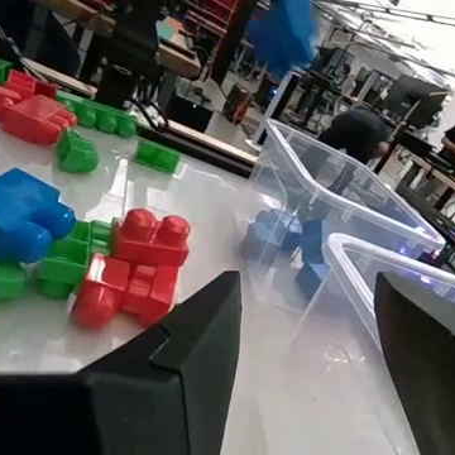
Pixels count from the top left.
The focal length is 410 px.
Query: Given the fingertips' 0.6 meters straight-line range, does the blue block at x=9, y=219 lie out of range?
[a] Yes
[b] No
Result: b
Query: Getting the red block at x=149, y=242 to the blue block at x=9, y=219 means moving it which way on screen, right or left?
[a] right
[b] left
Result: b
